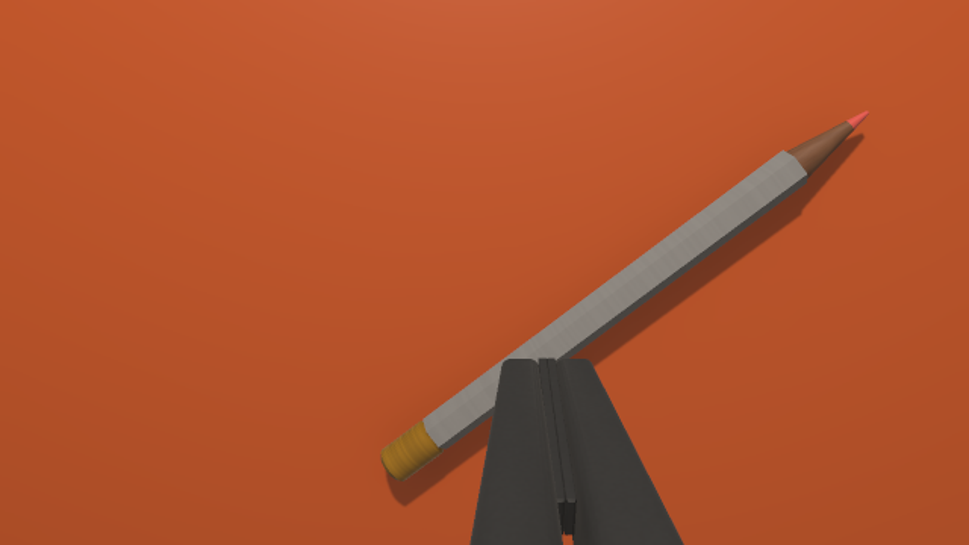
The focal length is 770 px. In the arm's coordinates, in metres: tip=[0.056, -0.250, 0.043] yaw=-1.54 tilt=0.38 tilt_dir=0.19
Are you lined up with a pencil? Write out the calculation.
Pencil: at (621, 294)
Spot straight below the gripper: (541, 311)
Error right in the image ~ 0.019 m
Error up in the image ~ 0.005 m
Image right, in the arm's axes = (cos(yaw), sin(yaw)) = (cos(-1.54), sin(-1.54)) = (0.031, -1.000)
Image up, in the arm's axes = (-sin(yaw), cos(yaw)) = (1.000, 0.031)
Move = error right * image right + error up * image up = 0.019 * (0.031, -1.000) + 0.005 * (1.000, 0.031) = (0.006, -0.019) m
New position = tip + move = (0.056, -0.250) + (0.006, -0.019) = (0.062, -0.269) m
Distance to move = sqrt(0.006**2 + (-0.019)**2) = 0.01992 m
Lined up (within 0.02 m)? 0.01992 < 0.02, so yes
